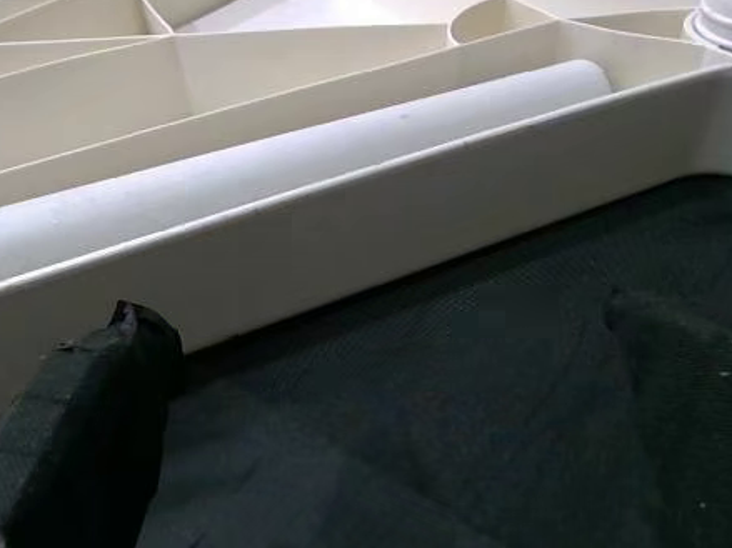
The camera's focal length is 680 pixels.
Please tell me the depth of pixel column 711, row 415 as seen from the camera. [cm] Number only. 7.7
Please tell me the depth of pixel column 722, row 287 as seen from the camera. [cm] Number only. 17.0
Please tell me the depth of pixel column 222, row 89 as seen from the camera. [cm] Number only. 24.2
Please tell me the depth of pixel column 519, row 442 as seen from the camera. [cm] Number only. 14.5
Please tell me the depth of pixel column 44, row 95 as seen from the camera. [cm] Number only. 23.1
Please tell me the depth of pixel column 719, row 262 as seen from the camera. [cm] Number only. 17.7
